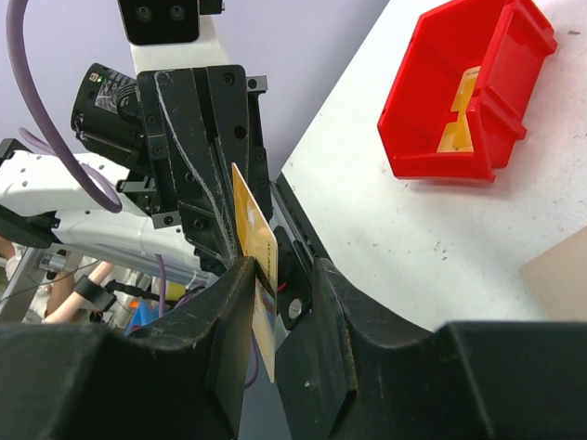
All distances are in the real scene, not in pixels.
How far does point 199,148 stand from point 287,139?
2.010 ft

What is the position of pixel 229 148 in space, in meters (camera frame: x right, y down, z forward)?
(-0.034, -0.038, 0.195)

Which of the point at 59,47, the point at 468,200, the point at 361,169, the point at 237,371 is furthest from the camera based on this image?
the point at 59,47

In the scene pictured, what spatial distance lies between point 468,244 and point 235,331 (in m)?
0.307

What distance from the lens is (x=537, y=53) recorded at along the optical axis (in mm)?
337

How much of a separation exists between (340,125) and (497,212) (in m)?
0.350

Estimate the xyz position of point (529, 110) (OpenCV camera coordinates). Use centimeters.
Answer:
(22.1, -10.2, 33.9)

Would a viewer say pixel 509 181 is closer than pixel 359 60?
Yes

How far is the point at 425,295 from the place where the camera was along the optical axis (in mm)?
361

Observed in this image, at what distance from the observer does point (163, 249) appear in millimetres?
498

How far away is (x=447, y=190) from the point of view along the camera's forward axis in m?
0.386

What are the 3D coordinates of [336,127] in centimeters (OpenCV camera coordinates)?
(7.5, -16.1, 63.7)

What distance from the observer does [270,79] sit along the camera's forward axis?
2.357 feet

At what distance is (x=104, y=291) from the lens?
85.3 cm

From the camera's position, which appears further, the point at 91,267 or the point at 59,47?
the point at 91,267

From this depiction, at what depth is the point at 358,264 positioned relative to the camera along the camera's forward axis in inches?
18.04

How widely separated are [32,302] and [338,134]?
0.891 meters

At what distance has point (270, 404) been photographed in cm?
49.7

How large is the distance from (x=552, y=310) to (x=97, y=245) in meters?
0.599

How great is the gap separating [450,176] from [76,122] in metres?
0.323

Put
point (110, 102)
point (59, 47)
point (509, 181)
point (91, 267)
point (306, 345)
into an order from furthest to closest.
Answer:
1. point (91, 267)
2. point (59, 47)
3. point (306, 345)
4. point (509, 181)
5. point (110, 102)

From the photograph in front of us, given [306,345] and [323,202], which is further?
[323,202]

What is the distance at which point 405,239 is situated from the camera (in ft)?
1.345
